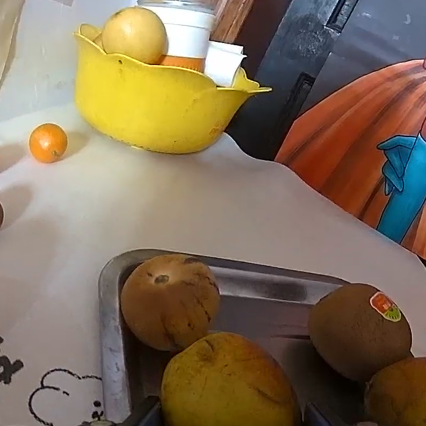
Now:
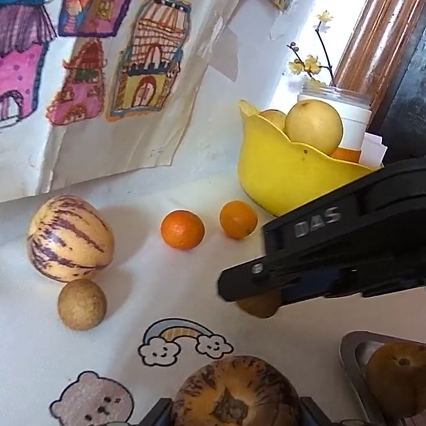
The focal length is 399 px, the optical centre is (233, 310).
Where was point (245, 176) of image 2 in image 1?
[77, 98]
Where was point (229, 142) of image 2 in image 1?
[73, 69]
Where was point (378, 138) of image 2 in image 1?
[236, 48]
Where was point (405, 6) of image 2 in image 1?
out of view
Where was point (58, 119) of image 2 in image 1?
out of view
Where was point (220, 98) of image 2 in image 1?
[51, 24]
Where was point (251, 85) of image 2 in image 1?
[93, 7]
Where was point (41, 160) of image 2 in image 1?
out of view
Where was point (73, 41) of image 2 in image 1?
out of view
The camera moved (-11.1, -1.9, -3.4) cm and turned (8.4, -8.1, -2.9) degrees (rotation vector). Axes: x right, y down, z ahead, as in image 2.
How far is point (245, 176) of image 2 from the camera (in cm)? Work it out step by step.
Match in image 1: (77, 98)
Lens distortion: too large to triangulate
Depth: about 42.4 cm
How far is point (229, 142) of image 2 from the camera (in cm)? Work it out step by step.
Match in image 1: (73, 69)
Lens distortion: too large to triangulate
Depth: about 46.3 cm
